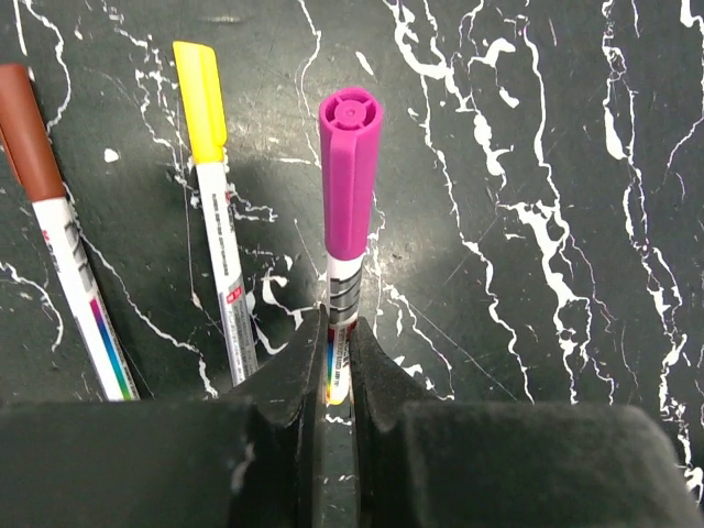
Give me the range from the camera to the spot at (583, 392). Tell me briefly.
About 0.239 m.
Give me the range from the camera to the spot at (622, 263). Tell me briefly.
About 0.230 m.
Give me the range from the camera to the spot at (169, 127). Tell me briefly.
About 0.156 m.
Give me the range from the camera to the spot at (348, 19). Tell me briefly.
About 0.167 m.
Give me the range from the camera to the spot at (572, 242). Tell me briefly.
About 0.218 m.
